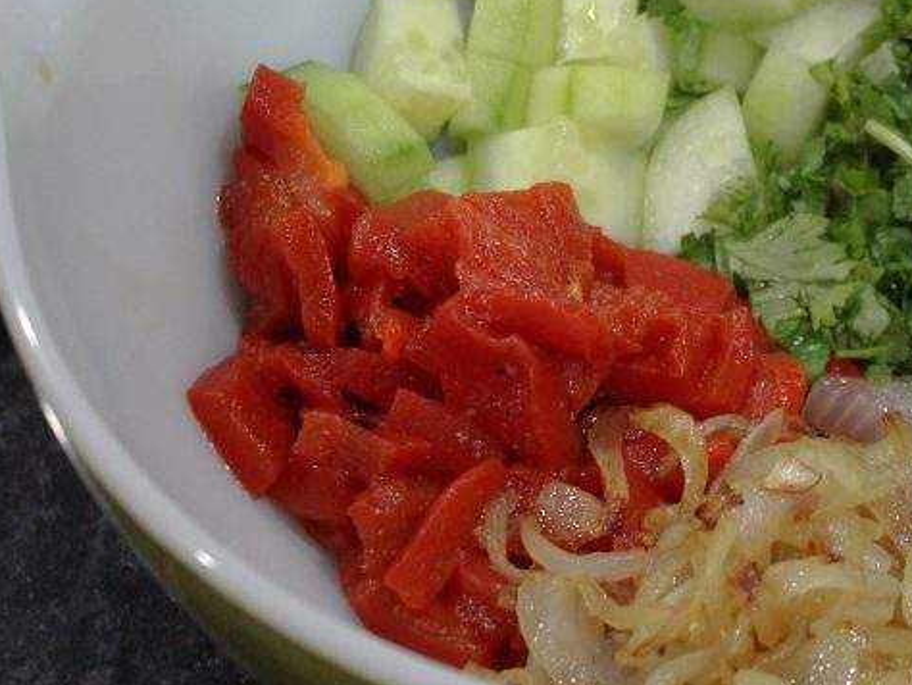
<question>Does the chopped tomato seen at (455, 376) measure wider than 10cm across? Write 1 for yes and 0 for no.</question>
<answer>0</answer>
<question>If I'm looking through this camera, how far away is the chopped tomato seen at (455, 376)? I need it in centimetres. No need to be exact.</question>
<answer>41cm</answer>
